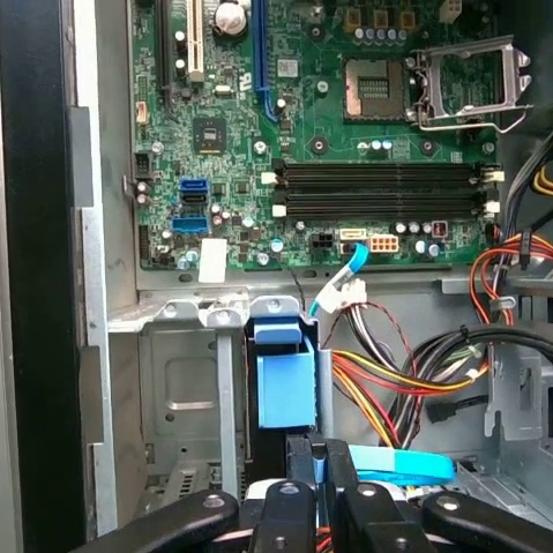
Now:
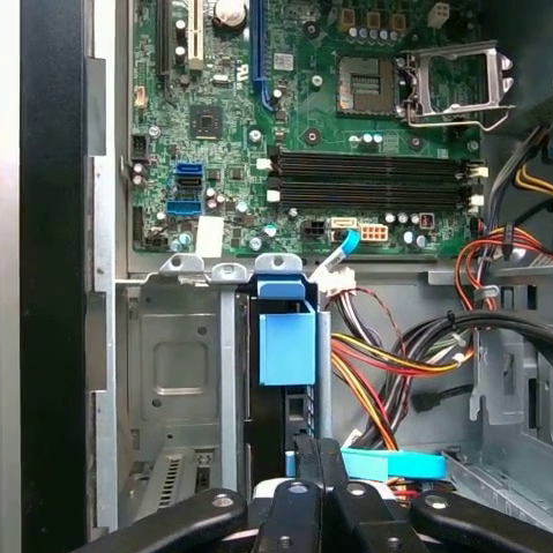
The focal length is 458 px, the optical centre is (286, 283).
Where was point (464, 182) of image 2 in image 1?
[479, 188]
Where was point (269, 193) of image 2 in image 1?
[275, 208]
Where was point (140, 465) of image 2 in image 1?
[155, 478]
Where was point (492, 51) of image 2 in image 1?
[508, 47]
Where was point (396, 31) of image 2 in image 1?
[405, 30]
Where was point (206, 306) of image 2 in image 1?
hidden
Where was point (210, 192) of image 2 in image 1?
[215, 208]
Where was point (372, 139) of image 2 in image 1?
[381, 145]
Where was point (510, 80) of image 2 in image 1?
[528, 77]
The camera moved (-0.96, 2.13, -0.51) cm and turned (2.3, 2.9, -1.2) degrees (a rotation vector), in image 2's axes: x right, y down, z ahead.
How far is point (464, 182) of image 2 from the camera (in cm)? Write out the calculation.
Match in image 1: (479, 188)
Lens distortion: small
Without the rotation = (479, 188) rotated by (-2.3, -2.9, 1.2) degrees = (453, 212)
Parallax in y = 212 − 182 = 30 px
Pixels from centre = 212 − 283 = -71 px
Depth = (focal length × move down − pixels from centre × move ahead) ÷ parallax = (458 × 2.13 − (-71) × (-0.51)) ÷ 30 = (975.54 − 36.21) ÷ 30 = 939.33 ÷ 30 = 31.3 cm
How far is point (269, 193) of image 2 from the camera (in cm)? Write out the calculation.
Match in image 1: (275, 208)
Lens distortion: small
Without the rotation = (275, 208) rotated by (-2.3, -2.9, 1.2) degrees = (253, 226)
Parallax in y = 226 − 193 = 33 px
Pixels from centre = 226 − 283 = -57 px
Depth = (focal length × move down − pixels from centre × move ahead) ÷ parallax = (458 × 2.13 − (-57) × (-0.51)) ÷ 33 = (975.54 − 29.07) ÷ 33 = 946.47 ÷ 33 = 28.7 cm
